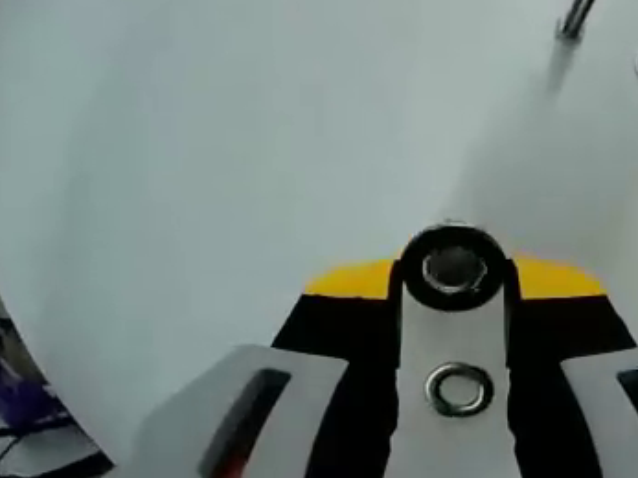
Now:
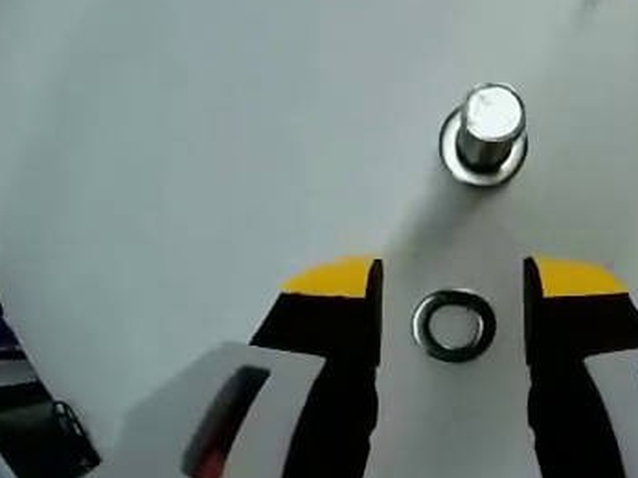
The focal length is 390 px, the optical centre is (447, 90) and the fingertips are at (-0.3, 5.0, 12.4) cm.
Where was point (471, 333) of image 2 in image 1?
[473, 397]
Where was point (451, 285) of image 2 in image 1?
[454, 359]
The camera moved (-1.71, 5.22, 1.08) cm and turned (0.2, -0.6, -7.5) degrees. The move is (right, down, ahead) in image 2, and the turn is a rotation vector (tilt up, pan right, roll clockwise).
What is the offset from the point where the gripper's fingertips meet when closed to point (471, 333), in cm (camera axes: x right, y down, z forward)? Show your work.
Match in image 1: (473, 397)
Lens distortion: too large to triangulate
Estimated depth ≈ 14.7 cm
Right of the camera ≈ 1.0 cm
Down from the camera ≈ 10.7 cm
Offset = (right, down, depth) - fingertips = (1.0, 10.7, 14.7) - (-0.3, 5.0, 12.4) = (1.3, 5.7, 2.3) cm
Would the fingertips close on that exact spot? no
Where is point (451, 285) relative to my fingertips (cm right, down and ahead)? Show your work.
Match in image 1: (454, 359)
Lens distortion: too large to triangulate
Estimated depth ≈ 15.4 cm
Right of the camera ≈ 0.2 cm
Down from the camera ≈ 8.5 cm
Offset = (right, down, depth) - fingertips = (0.2, 8.5, 15.4) - (-0.3, 5.0, 12.4) = (0.5, 3.5, 3.0) cm
Would the fingertips close on that exact spot? no
